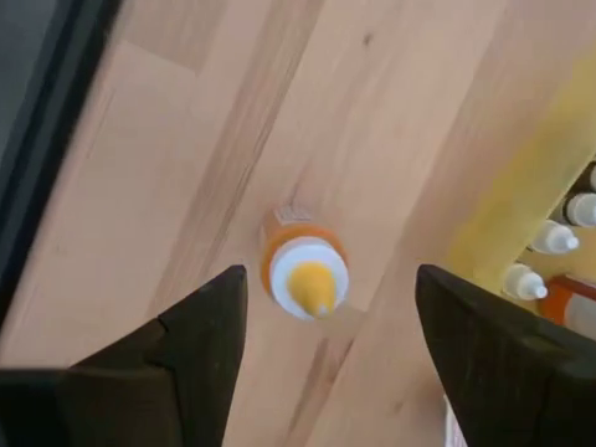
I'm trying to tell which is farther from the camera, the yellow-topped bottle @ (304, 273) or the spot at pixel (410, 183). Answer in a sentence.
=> The spot at pixel (410, 183), it's more distant.
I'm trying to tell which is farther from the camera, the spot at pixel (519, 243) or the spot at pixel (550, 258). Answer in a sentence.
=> The spot at pixel (550, 258), it's more distant.
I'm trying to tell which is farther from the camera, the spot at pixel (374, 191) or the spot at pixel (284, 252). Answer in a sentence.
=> The spot at pixel (374, 191), it's more distant.
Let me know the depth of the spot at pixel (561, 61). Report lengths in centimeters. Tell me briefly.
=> Somewhere near 23.1 cm.
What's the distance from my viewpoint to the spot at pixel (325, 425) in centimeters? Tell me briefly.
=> Approximately 24.6 cm.
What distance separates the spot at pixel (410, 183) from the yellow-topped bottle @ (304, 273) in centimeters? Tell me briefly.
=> About 12.4 cm.
